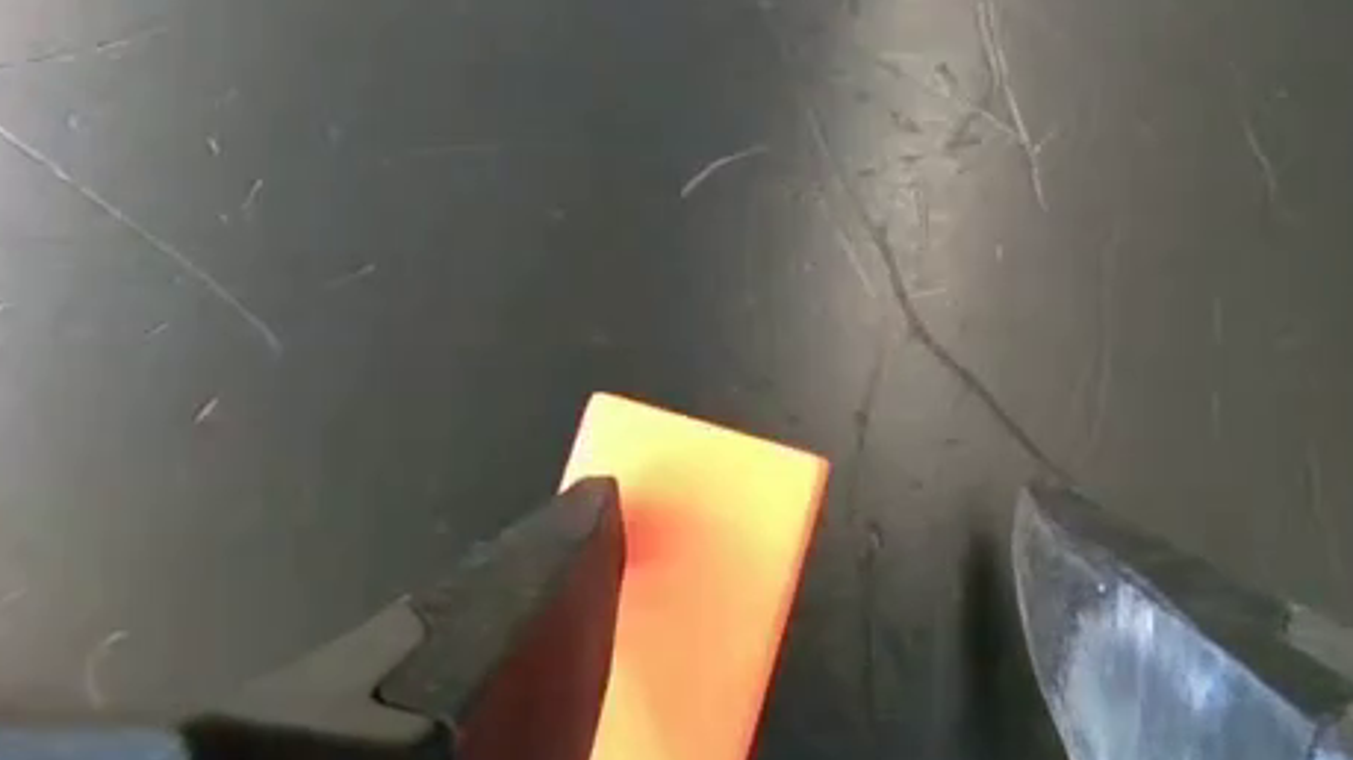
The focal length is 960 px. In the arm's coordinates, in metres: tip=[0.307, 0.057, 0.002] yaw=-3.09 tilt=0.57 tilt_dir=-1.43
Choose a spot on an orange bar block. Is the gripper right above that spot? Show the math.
Orange bar block: at (673, 623)
Going straight down, the gripper lands at: (828, 531)
Offset right in the picture ~ -0.018 m
Offset up in the picture ~ -0.010 m
Picture right, in the arm's axes = (cos(yaw), sin(yaw)) = (cos(-3.09), sin(-3.09)) = (-0.999, -0.052)
Picture up, in the arm's axes = (-sin(yaw), cos(yaw)) = (0.052, -0.999)
Move = offset right * picture right + offset up * picture up = -0.018 * (-0.999, -0.052) + (-0.010) * (0.052, -0.999) = (0.017, 0.011) m
Goal = tip + move = (0.307, 0.057) + (0.017, 0.011) = (0.324, 0.068) m
Distance to move = sqrt(0.017**2 + 0.011**2) = 0.02025 m
Lined up (within 0.02 m)? 0.02025 >= 0.02, so no
